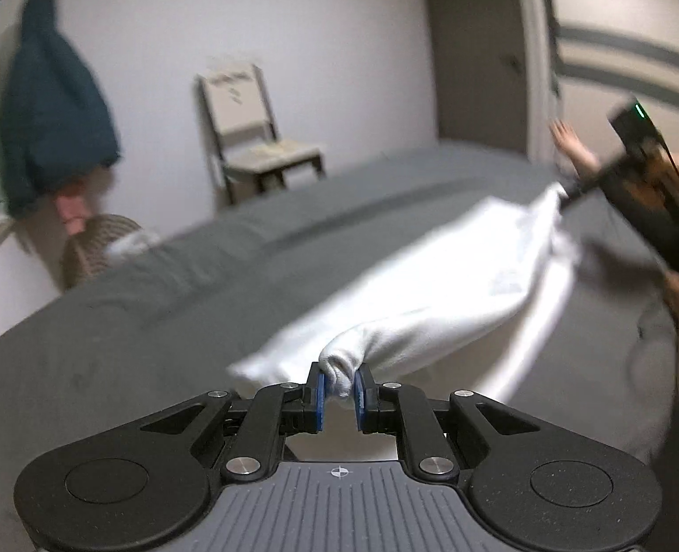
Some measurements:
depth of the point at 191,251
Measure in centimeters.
~51.4 cm
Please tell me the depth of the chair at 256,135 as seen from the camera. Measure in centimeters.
~166.0 cm
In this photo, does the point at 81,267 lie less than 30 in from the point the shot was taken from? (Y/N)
N
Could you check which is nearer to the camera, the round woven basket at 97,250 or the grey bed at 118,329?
the grey bed
